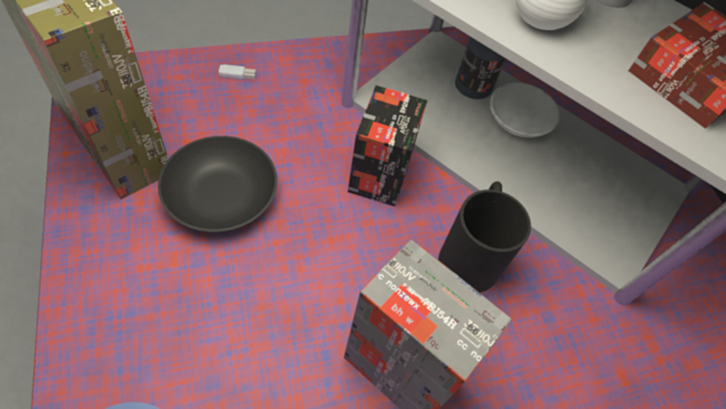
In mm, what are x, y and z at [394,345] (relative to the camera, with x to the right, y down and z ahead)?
(25, 113, 440)

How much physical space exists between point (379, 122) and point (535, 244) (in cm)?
24.3

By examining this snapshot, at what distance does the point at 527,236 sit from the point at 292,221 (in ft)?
0.86

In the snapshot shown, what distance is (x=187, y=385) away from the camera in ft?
1.73

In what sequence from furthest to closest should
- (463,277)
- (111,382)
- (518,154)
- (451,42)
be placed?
1. (451,42)
2. (518,154)
3. (463,277)
4. (111,382)

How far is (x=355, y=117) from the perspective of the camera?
0.73m

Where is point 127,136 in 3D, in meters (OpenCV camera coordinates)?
(-0.243, -0.070, 0.566)

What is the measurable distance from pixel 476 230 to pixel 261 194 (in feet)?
0.83

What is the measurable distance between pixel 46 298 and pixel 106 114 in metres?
0.20

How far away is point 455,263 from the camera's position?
581 millimetres

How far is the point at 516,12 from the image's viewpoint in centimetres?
54.8

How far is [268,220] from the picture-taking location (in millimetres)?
635

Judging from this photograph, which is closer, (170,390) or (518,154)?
(170,390)

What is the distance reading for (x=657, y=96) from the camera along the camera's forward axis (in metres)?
0.50

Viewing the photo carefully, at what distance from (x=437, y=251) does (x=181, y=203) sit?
0.982 feet

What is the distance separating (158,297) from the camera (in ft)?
1.88

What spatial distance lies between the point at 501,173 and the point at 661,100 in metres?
0.22

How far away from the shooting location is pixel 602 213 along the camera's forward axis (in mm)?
678

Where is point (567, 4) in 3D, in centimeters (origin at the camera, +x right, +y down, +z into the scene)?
(18.3, -17.8, 49.0)

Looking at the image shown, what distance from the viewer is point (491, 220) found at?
0.61m

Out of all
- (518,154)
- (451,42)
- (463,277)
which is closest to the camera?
(463,277)

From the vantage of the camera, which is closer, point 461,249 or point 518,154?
point 461,249

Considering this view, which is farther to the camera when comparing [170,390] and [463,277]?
[463,277]
